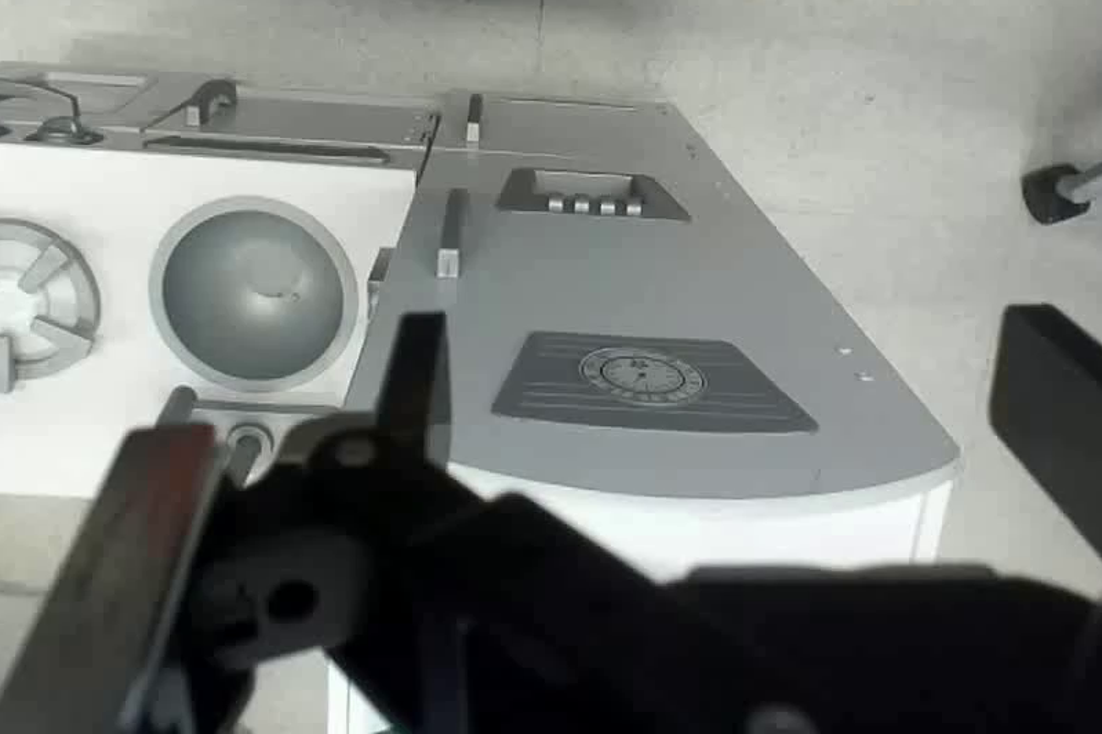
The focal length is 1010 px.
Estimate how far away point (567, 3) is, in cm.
121.9
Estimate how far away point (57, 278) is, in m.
0.779
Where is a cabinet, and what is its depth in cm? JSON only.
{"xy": [657, 279], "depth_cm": 53.8}
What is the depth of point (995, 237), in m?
1.310
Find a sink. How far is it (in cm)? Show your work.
Location: (259, 298)
Edges: (253, 199), (253, 387)
Apparent span = 387 − 199 = 188 px
Real span ≈ 15.5 cm
Distance = focal length × real span ÷ apparent span = 1010 × 15.5 ÷ 188 = 83.3 cm
